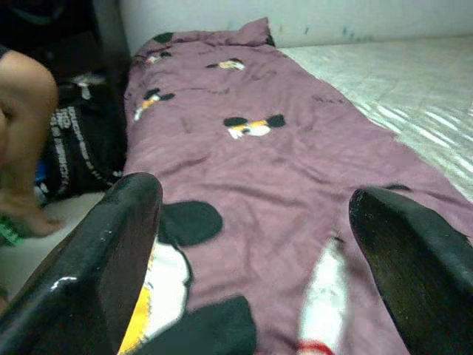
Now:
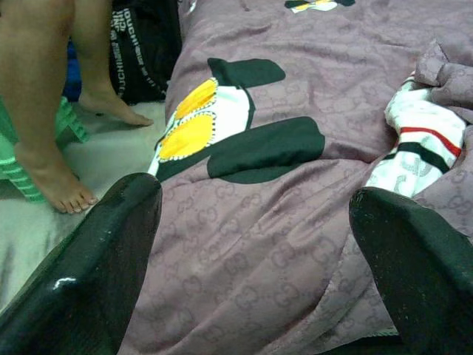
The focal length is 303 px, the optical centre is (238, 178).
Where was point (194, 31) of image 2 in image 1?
[136, 153]
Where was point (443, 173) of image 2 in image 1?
out of view
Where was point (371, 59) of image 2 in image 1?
[301, 202]
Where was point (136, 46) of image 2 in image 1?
[80, 141]
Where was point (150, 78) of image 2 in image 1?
[96, 171]
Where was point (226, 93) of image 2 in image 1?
[163, 255]
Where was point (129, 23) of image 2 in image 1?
[74, 120]
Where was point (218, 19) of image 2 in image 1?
[160, 142]
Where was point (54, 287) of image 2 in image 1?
on the gripper
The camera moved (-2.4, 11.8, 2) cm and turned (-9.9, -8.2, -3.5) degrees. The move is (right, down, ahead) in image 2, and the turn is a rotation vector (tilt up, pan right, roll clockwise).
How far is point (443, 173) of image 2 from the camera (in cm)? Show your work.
Same point in image 1: out of view, so can't triangulate
Estimated depth ≈ 17.4 cm
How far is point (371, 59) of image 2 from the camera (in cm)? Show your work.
Same point in image 1: (301, 202)
Lens distortion: small
With the camera's turn undone = (301, 202) rotated by (9.9, 8.2, 3.5) degrees = (348, 155)
Disparity in y = 155 - 59 = 96 px
Pixels from centre = 155 - 178 = -23 px
Depth = (focal length * move down - pixels from centre * move ahead) / disparity = (303 * 11.8 - (-23) * 2) / 96 = (3575.4 - (-46)) / 96 = 3621.4 / 96 = 37.7 cm
